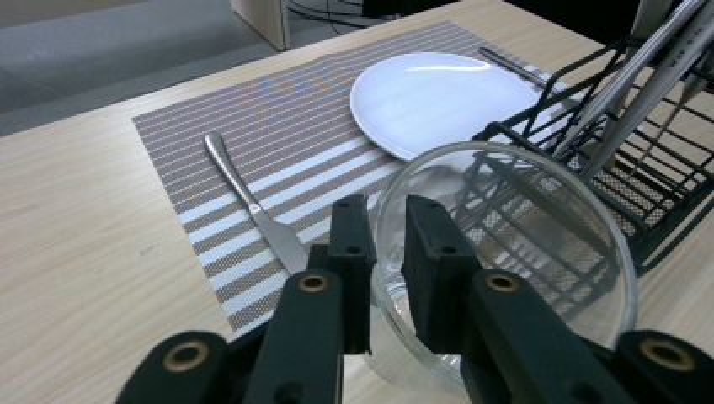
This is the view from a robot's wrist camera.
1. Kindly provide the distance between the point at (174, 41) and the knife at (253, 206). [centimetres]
187.9
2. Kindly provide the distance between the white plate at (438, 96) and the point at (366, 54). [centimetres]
12.5
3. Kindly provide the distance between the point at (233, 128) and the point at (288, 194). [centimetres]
10.7
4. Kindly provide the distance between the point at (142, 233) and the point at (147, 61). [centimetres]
171.8
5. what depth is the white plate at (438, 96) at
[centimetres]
39.8
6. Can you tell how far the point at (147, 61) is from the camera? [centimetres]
165.3
